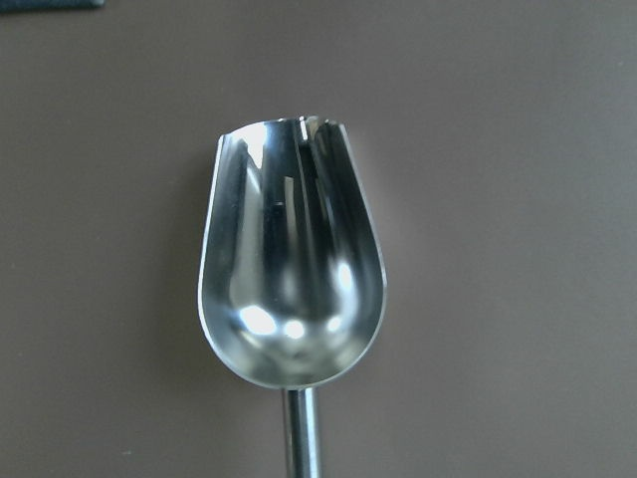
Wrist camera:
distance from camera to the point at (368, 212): 24.3 cm
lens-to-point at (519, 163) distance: 25.2 cm
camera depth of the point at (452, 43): 25.5 cm
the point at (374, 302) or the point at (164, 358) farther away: The point at (164, 358)
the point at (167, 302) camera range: 29.2 cm
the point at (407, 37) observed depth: 25.9 cm
